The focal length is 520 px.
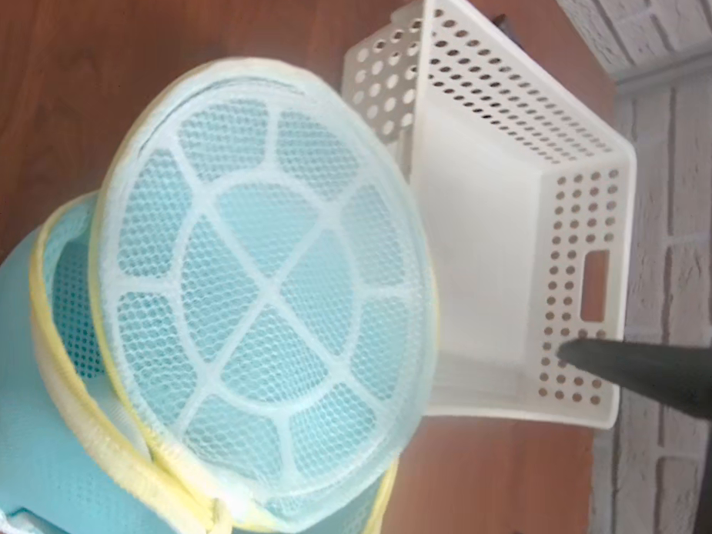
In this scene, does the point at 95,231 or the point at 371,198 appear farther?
the point at 371,198

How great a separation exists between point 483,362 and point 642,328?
0.38 metres

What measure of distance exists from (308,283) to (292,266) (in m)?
0.01

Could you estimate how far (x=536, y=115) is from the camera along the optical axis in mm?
538

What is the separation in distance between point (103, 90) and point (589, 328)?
50.1cm

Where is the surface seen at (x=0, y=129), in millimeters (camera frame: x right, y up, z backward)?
(-173, 64, -224)

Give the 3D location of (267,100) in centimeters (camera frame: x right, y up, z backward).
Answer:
(-3.8, 6.4, -21.7)

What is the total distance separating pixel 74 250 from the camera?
15.0 cm

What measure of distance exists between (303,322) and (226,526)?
0.09m

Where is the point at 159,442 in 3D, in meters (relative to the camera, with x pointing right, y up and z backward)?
(-0.061, -0.051, -0.149)

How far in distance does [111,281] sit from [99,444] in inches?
1.97

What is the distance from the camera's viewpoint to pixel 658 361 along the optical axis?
9.78 inches

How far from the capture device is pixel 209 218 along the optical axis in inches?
7.62

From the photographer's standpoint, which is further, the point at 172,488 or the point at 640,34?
the point at 640,34

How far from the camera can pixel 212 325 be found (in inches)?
7.34

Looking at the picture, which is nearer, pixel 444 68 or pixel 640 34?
pixel 444 68

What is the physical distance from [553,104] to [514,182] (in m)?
0.11

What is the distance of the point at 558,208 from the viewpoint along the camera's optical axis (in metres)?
0.64

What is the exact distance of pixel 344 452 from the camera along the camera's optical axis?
0.22 m

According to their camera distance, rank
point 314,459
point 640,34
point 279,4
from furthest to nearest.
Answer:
point 640,34, point 279,4, point 314,459

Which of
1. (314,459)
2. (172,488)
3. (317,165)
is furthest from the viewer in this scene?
(317,165)

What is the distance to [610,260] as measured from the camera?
23.62 inches

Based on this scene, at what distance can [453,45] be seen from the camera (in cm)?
44.6
